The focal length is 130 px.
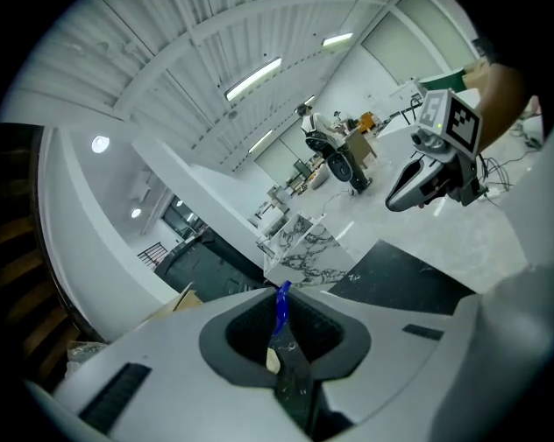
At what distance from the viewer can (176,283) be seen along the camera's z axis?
2.129 feet

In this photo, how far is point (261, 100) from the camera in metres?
2.58

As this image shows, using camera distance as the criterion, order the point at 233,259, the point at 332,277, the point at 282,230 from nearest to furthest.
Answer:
the point at 332,277 < the point at 282,230 < the point at 233,259

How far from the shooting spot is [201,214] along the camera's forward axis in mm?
1142

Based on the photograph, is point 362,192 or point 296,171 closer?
point 362,192

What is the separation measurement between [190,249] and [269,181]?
458.6 cm

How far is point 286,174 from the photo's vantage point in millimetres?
5108

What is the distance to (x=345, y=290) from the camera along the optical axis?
0.27 m

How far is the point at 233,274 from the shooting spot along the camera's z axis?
1027mm

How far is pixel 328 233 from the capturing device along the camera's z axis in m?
0.73

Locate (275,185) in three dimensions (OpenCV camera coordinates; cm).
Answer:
(-5.5, -140.4, 518.6)

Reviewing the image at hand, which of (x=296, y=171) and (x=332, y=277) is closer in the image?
(x=332, y=277)

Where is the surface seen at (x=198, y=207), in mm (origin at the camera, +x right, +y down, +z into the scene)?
(-727, -122, 1126)

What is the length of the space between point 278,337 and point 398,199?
417mm

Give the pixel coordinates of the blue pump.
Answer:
(282, 303)

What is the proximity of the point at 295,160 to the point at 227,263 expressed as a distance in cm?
494.6

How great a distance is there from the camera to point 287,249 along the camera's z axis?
1.19m

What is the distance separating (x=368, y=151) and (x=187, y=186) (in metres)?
3.16
